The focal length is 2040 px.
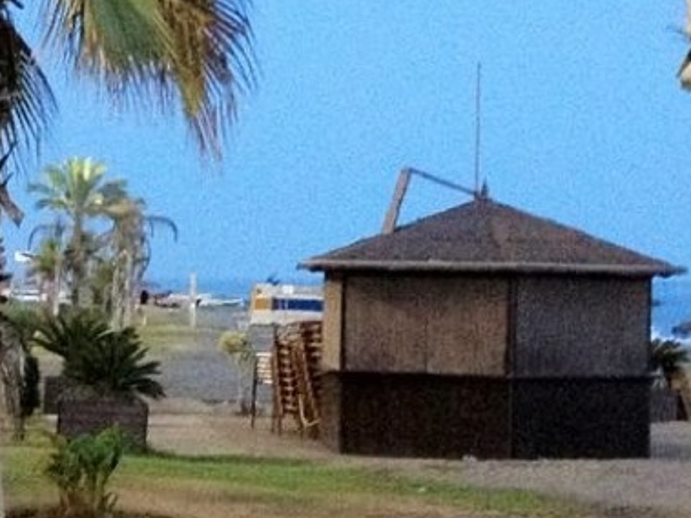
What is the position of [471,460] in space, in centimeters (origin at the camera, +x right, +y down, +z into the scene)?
(141, 226, 2285)

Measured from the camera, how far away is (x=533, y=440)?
2338 cm

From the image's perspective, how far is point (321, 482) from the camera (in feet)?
64.5

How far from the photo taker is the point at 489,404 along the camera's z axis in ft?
76.3

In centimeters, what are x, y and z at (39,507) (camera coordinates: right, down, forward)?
(-239, 194, 1574)

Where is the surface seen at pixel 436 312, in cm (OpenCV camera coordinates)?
(104, 62, 2345)

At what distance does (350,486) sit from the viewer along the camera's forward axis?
1950 centimetres

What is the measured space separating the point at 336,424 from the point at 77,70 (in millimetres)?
13864

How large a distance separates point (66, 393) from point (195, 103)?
12390 mm

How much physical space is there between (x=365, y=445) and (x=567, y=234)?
135 inches

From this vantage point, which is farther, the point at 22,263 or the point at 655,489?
the point at 22,263

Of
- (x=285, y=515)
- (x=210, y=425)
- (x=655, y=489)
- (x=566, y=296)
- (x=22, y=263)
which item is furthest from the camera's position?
(x=22, y=263)

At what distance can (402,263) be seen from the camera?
23147 millimetres

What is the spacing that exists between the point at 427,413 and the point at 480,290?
1.57 metres

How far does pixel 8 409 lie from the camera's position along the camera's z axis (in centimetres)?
1065

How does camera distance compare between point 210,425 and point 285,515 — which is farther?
point 210,425

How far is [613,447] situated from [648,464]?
1262mm

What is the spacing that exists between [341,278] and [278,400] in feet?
14.2

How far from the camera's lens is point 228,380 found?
146 feet

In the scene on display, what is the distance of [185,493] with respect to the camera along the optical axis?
1754 centimetres

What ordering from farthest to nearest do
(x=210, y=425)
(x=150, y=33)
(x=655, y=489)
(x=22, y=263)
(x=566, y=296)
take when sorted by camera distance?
1. (x=22, y=263)
2. (x=210, y=425)
3. (x=566, y=296)
4. (x=655, y=489)
5. (x=150, y=33)

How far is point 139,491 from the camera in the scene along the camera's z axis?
17.3 metres

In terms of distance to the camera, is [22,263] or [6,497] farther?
[22,263]
